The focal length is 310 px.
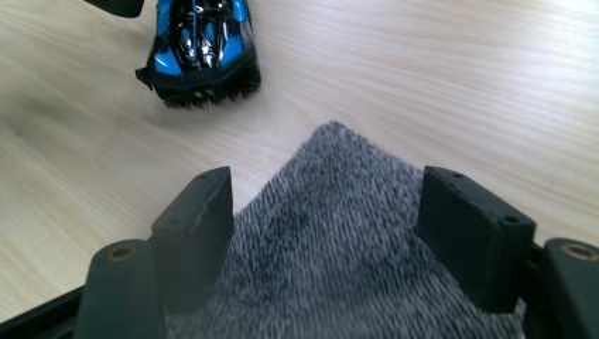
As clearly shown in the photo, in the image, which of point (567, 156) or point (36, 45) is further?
point (36, 45)

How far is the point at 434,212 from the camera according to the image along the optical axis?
8.4 centimetres

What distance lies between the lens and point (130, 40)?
0.786 feet

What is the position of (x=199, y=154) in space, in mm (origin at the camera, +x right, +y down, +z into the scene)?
(-57, -9, 176)

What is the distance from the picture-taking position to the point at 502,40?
0.202 metres

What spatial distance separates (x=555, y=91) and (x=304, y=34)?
161 mm

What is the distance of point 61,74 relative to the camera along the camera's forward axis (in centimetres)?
22.6

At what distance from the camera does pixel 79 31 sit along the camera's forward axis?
0.252 metres

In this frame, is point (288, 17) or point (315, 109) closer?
point (315, 109)

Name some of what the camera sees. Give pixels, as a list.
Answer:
- grey cloth [339,260]

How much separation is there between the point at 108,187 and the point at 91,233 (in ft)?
0.089

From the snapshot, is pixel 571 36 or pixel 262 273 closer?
pixel 262 273

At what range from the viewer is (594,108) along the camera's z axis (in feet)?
0.551

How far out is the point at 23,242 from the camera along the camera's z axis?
6.23 inches

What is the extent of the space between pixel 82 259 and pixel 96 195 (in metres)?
0.035

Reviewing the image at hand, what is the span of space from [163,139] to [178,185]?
0.036 meters

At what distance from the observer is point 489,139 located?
6.46 inches

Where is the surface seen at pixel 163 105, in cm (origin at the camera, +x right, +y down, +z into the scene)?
(-8.8, -4.2, 19.9)
